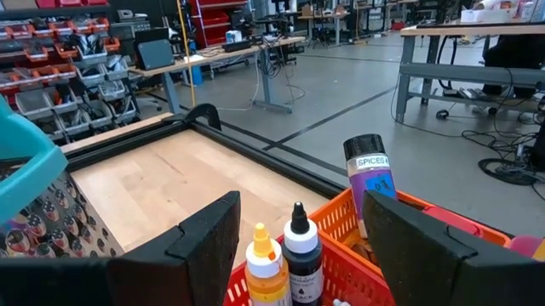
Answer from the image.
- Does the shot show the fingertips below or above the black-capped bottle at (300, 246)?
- above
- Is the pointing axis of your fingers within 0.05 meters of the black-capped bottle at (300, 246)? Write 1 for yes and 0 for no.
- 0
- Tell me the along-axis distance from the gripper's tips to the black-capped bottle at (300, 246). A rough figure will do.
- 8 centimeters
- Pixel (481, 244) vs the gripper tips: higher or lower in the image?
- lower
